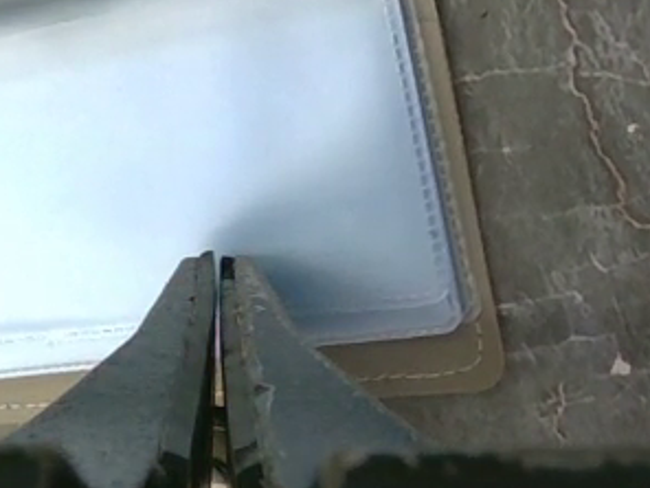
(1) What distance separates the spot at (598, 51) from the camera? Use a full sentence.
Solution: The distance between the lens and the spot at (598, 51) is 5.3 inches.
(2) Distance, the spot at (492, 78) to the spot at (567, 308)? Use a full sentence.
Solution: Measured in 3D, the distance from the spot at (492, 78) to the spot at (567, 308) is 1.4 inches.
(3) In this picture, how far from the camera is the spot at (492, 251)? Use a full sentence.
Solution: In camera coordinates, the spot at (492, 251) has a depth of 5.8 inches.
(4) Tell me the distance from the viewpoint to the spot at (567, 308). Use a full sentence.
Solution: The estimated depth of the spot at (567, 308) from the camera is 5.8 inches.
